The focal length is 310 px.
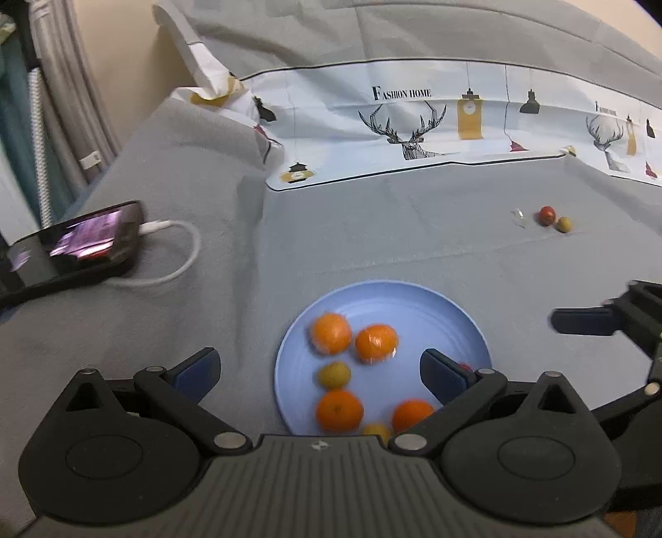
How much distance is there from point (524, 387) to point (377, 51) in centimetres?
60.7

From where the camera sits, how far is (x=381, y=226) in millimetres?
426

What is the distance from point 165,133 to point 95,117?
24.31 inches

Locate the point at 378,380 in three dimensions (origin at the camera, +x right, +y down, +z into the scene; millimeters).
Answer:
(51, 95, 268)

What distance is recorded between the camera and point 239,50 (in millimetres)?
451

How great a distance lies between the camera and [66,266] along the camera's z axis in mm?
163

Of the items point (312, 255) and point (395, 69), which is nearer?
point (312, 255)

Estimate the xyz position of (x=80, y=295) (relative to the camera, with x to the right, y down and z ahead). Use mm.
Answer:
(-164, 13, 161)

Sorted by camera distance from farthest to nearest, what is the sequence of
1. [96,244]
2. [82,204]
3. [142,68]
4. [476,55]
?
1. [142,68]
2. [476,55]
3. [82,204]
4. [96,244]

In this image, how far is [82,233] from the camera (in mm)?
186

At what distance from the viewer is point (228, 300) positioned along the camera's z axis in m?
0.273

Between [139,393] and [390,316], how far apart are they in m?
0.263

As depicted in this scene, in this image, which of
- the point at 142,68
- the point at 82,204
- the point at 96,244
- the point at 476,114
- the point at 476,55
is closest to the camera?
the point at 96,244

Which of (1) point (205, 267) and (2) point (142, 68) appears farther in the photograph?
(2) point (142, 68)

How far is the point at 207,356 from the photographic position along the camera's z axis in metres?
0.123

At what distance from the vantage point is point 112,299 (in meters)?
0.170

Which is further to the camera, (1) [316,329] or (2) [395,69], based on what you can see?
(2) [395,69]

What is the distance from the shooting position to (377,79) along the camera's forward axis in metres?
0.500

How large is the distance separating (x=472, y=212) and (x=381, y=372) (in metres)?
0.301

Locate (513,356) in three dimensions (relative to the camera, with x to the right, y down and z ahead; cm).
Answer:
(20.1, 8.5, 27.1)

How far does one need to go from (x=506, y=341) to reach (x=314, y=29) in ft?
1.944

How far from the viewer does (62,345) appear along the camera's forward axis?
136 millimetres

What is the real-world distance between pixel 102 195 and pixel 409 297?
32.7 centimetres
